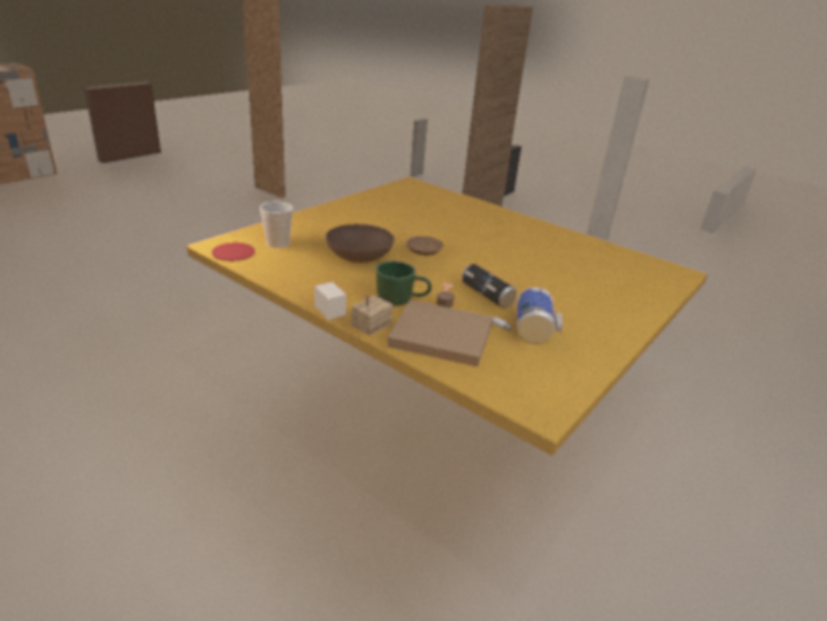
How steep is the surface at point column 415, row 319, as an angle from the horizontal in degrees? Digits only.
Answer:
0
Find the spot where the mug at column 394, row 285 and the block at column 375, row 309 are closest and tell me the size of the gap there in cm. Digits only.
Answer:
5
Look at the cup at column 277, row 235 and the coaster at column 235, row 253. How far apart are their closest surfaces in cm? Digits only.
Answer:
4
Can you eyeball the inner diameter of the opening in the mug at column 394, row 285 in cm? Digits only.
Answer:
8
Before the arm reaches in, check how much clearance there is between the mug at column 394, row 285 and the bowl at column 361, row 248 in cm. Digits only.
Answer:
9
